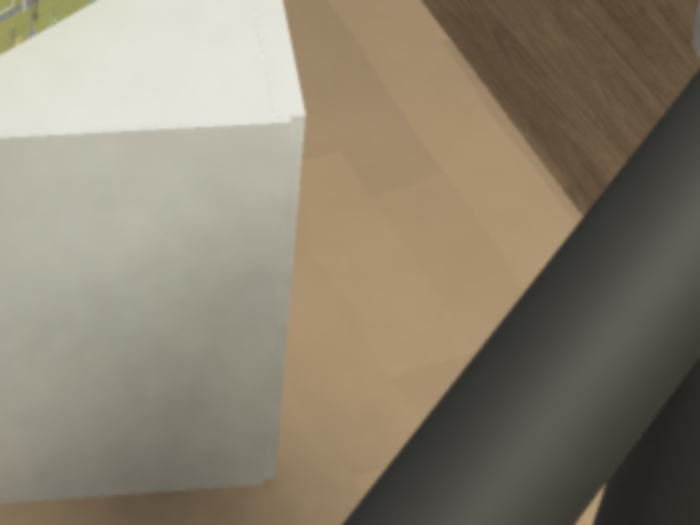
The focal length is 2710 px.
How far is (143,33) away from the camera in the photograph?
127.7 centimetres

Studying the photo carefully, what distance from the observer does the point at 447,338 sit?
1.516m

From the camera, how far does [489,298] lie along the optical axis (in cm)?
153.9

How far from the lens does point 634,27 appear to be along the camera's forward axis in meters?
2.632

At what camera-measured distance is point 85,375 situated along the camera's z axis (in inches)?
53.15

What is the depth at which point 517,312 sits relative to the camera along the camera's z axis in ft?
2.913

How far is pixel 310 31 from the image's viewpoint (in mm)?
1684
